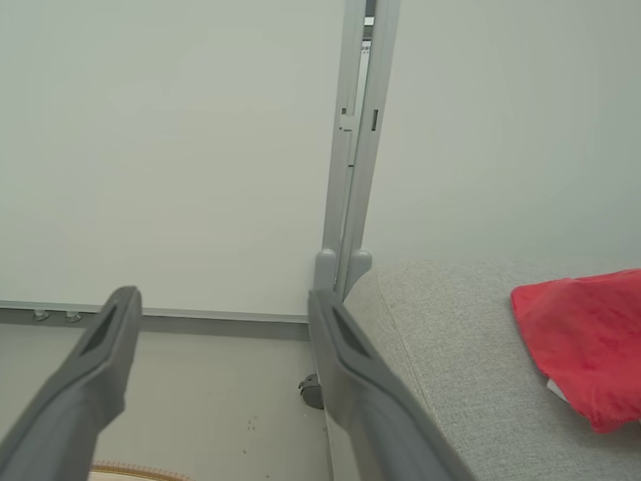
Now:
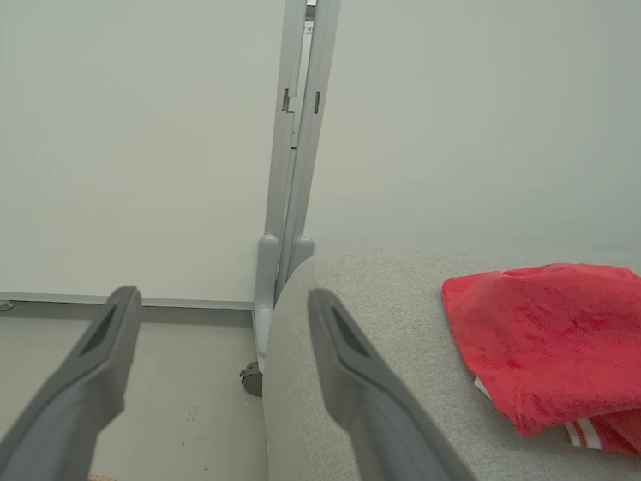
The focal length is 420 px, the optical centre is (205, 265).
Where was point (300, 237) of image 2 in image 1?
[358, 252]
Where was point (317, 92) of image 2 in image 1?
[375, 110]
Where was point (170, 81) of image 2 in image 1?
[232, 105]
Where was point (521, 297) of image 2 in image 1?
[593, 300]
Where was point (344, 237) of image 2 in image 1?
[404, 251]
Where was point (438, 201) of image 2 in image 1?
[501, 214]
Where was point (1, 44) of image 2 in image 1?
[79, 78]
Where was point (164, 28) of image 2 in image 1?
[226, 57]
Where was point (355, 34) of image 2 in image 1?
[412, 53]
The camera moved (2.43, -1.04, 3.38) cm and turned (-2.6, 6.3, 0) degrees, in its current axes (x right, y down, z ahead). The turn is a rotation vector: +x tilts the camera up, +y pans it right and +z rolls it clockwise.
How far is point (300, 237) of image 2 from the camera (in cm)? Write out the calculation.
Match in image 1: (358, 252)
Lens distortion: small
Without the rotation = (358, 252) rotated by (2.6, -6.3, 0) degrees = (308, 234)
Disparity in x = 308 − 300 = 8 px, too small to triangulate
Estimated depth ≈ 81.3 cm
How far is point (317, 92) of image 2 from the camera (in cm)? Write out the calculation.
Match in image 1: (375, 110)
Lens distortion: small
Without the rotation = (375, 110) rotated by (2.6, -6.3, 0) degrees = (326, 94)
Disparity in x = 326 − 317 = 9 px, too small to triangulate
Estimated depth ≈ 69.7 cm
